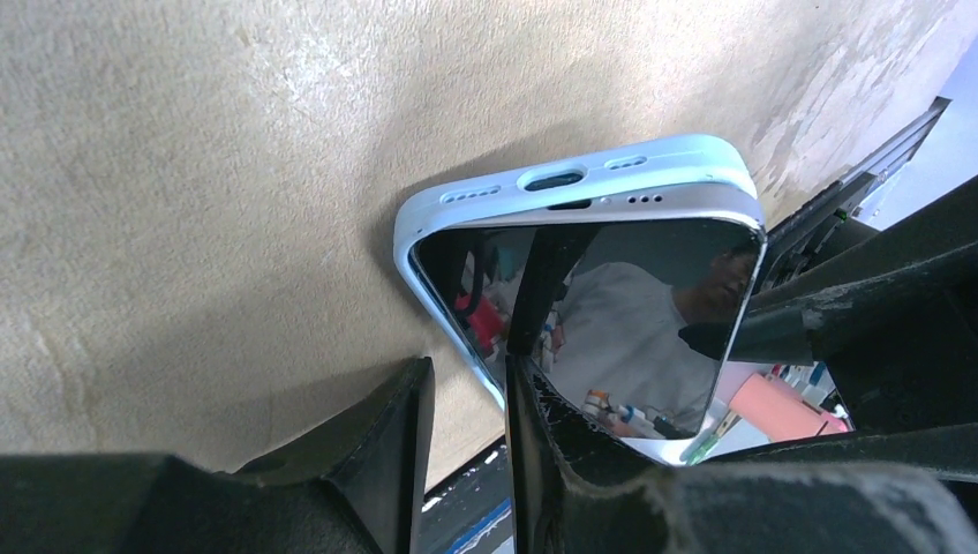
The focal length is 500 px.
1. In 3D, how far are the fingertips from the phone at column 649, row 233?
6.9cm
